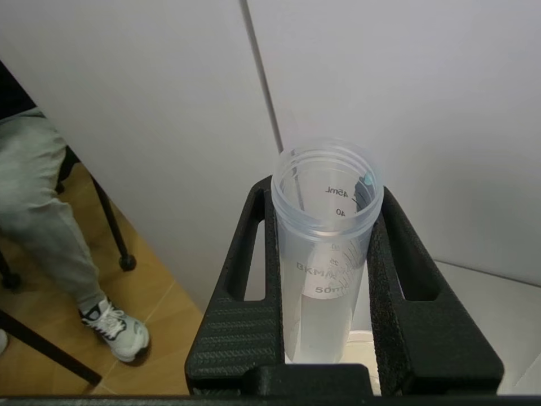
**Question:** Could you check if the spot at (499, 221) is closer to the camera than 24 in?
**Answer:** yep

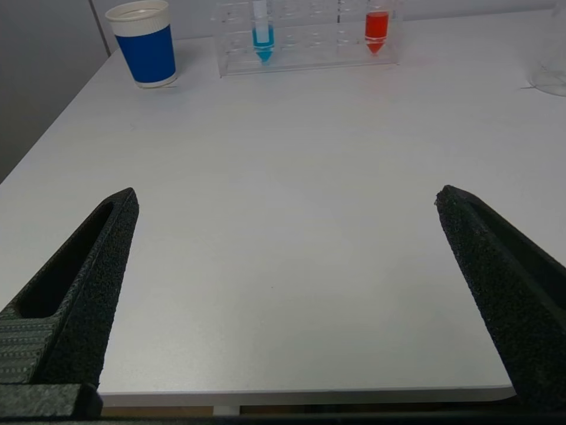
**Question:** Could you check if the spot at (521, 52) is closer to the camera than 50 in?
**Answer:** yep

